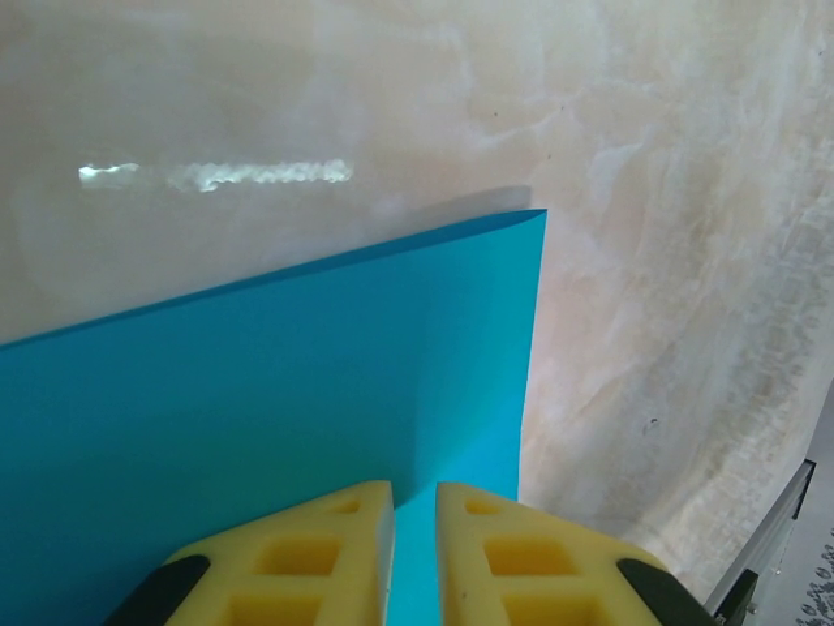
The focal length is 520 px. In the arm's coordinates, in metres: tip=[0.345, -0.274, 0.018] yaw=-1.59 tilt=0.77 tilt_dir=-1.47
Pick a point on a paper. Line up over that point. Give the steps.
Paper: at (163, 424)
Going straight down, the gripper lands at: (404, 498)
Gap right in the image ≈ -0.039 m
Gap up in the image ≈ 0.032 m
Image right, in the arm's axes = (cos(yaw), sin(yaw)) = (cos(-1.59), sin(-1.59)) = (-0.019, -1.000)
Image up, in the arm's axes = (-sin(yaw), cos(yaw)) = (1.000, -0.019)
Move = gap right × image right + gap up × image up = -0.039 × (-0.019, -1.000) + 0.032 × (1.000, -0.019) = (0.033, 0.038) m
Goal = tip + move = (0.345, -0.274) + (0.033, 0.038) = (0.378, -0.236) m
Distance to move = √(0.033² + 0.038²) = 0.050 m
Lined up before the move (within 0.02 m)? 0.050 ≥ 0.02, so no
